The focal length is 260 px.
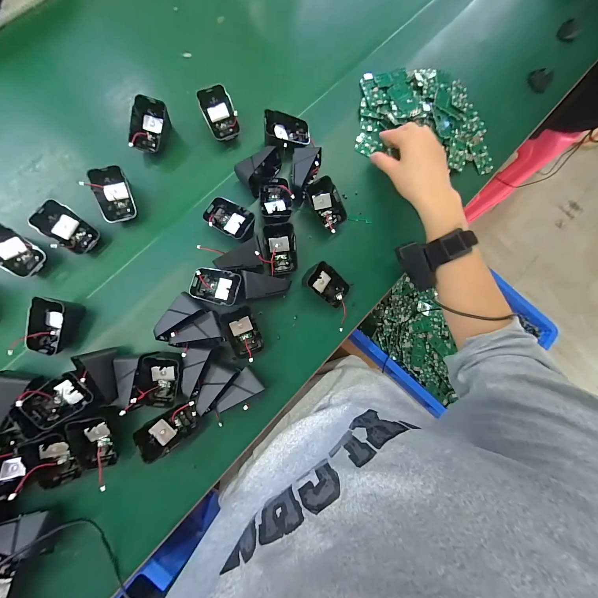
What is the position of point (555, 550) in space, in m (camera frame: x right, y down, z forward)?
(0.140, 0.138, 0.141)

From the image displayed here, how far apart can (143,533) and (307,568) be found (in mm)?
276

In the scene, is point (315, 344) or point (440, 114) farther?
point (440, 114)

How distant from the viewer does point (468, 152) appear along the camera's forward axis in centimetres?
44.1

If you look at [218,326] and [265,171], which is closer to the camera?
[218,326]

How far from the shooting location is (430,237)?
1.157ft

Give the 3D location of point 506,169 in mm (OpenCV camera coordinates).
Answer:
(784, -490, 977)

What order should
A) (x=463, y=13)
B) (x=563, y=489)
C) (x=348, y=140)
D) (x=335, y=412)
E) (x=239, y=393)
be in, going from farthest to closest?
(x=463, y=13) > (x=348, y=140) > (x=335, y=412) > (x=239, y=393) > (x=563, y=489)

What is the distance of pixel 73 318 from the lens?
1.116 feet

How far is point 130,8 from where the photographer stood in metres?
0.419

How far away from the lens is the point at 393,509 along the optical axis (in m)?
0.196

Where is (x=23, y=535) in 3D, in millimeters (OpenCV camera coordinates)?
(-303, 260, 284)

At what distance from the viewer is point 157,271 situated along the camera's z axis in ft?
1.243

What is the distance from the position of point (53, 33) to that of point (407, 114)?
0.557 meters

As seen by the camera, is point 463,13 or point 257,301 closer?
point 257,301

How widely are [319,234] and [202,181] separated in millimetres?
196

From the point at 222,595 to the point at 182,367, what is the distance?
8.27 inches

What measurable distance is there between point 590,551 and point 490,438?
115 mm

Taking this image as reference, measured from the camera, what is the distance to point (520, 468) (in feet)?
0.612

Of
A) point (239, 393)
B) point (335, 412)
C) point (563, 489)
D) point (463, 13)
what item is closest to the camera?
point (563, 489)

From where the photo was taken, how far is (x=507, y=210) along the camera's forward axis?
1.196m

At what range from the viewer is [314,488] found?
0.812ft

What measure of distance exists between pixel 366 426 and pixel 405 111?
470mm
